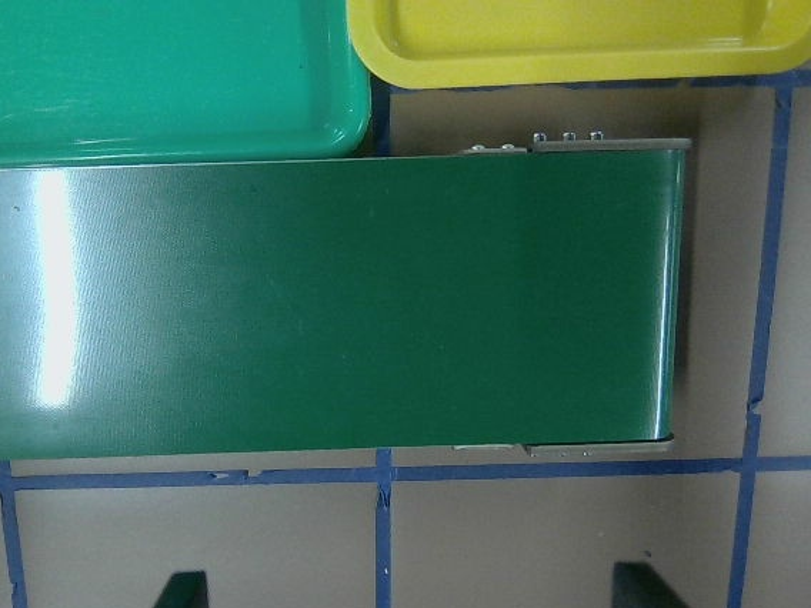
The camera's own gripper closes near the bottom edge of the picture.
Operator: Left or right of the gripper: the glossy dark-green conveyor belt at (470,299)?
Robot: right
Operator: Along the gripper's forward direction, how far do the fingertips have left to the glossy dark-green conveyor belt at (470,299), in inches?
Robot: 7.3in
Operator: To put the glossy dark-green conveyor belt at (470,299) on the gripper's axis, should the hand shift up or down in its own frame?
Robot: up
